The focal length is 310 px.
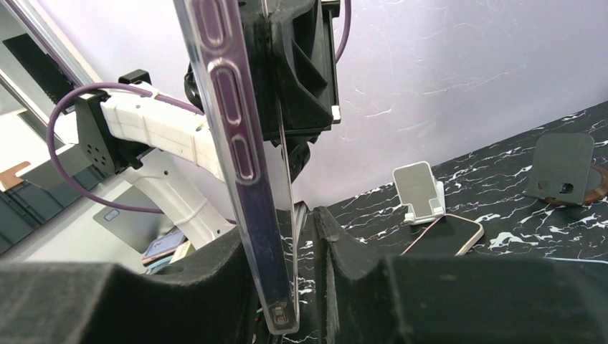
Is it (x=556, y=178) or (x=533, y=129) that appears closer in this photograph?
(x=556, y=178)

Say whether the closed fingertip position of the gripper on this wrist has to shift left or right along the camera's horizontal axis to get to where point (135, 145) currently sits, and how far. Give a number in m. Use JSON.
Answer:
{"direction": "left", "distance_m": 0.222}

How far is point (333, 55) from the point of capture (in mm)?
196

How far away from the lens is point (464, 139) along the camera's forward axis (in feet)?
2.275

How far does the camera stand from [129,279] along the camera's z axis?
0.034 meters

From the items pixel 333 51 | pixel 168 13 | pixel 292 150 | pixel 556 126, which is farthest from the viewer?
pixel 168 13

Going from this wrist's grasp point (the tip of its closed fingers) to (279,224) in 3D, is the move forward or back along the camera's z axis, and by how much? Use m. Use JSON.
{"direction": "back", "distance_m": 0.062}

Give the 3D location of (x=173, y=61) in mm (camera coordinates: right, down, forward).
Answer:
(-293, -255, 692)

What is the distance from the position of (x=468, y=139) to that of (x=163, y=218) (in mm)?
956

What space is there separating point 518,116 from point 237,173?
0.759 m

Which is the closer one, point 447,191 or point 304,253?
point 447,191

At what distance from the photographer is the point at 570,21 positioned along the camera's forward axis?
56.4cm

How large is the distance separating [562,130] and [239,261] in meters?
0.699

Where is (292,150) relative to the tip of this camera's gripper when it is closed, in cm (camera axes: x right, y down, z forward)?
(-0.4, -4.1, 15.6)

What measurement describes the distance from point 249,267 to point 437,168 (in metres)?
0.643

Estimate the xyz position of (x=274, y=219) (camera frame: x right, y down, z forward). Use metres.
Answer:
(-0.008, 0.012, 0.083)

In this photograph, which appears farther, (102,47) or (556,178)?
(102,47)

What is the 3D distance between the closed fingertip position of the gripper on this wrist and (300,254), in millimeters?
527

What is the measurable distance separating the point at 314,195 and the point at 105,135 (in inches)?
20.48

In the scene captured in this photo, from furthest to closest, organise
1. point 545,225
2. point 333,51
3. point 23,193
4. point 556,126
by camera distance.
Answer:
point 23,193 > point 556,126 > point 545,225 > point 333,51

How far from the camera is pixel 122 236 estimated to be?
0.978 m

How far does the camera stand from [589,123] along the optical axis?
0.545 meters

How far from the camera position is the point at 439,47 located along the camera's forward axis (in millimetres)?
608

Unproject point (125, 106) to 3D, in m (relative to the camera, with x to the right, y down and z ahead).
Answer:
(-0.205, -0.079, 0.354)

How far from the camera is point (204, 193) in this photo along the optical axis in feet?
2.724

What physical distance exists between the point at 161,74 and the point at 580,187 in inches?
31.48

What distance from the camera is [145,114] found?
0.347 m
